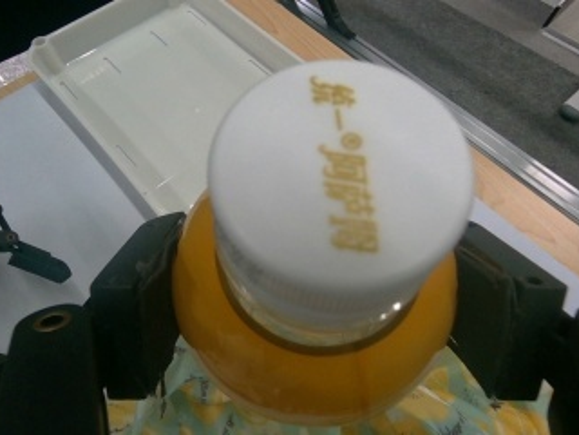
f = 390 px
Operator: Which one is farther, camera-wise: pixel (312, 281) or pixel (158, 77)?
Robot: Farther: pixel (158, 77)
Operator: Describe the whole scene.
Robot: Black gripper jaws are on either side of a bottle with orange contents and a white lid printed with gold characters. A shallow, pale tray sits behind it on a table, and patterned yellow and green material is visible below. Grey carpet can be seen in the upper right.
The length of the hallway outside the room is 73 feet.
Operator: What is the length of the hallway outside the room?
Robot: The hallway outside the room is 73 feet long.
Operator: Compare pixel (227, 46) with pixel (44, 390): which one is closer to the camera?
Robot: Pixel (44, 390) is nearer the lens.
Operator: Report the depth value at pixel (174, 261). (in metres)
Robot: Depth: 0.082 meters.
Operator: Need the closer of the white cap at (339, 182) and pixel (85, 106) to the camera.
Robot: Should be the white cap at (339, 182).
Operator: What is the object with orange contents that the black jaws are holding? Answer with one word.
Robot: Bottle
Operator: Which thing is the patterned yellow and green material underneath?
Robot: The patterned yellow and green material is under the bottle.
